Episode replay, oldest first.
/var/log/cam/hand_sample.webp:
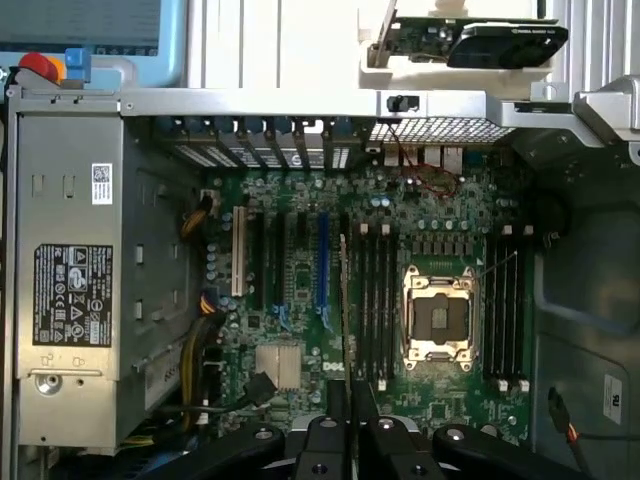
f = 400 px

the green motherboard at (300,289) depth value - 39.0 centimetres
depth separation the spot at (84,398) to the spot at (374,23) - 14.0 centimetres
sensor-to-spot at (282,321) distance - 37.6 centimetres
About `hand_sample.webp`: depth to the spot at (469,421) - 38.7 centimetres
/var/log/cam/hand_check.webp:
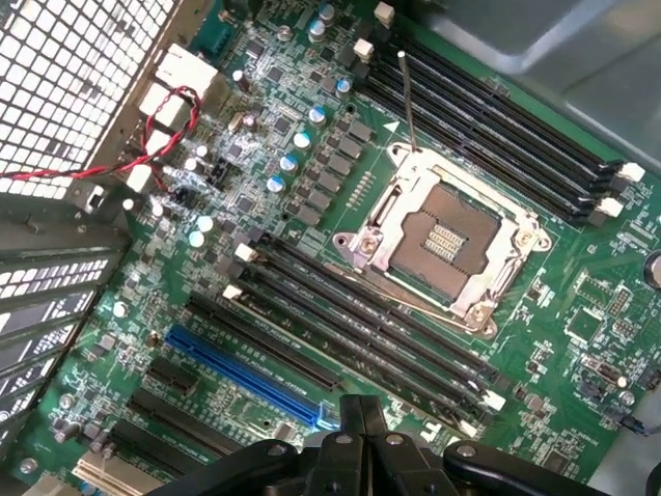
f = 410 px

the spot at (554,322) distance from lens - 22.3 centimetres
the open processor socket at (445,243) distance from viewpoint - 22.0 centimetres
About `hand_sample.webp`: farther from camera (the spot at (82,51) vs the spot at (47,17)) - the spot at (47,17)
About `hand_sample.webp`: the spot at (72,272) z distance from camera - 24.4 centimetres
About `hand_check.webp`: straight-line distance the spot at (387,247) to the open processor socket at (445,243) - 3.3 centimetres
